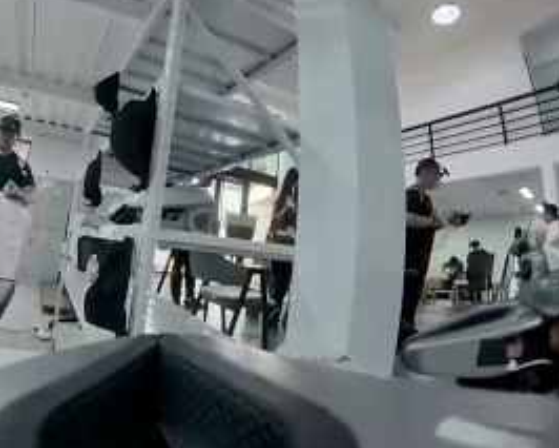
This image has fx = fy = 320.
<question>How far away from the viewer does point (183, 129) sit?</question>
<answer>117.0 cm or so.</answer>
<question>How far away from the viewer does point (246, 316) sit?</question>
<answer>264.4 cm or so.</answer>
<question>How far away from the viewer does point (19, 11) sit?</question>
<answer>182.8 cm or so.</answer>
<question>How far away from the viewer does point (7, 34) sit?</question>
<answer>208.5 cm or so.</answer>
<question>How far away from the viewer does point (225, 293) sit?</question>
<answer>189.0 cm or so.</answer>
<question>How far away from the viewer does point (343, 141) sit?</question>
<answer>89.3 cm or so.</answer>
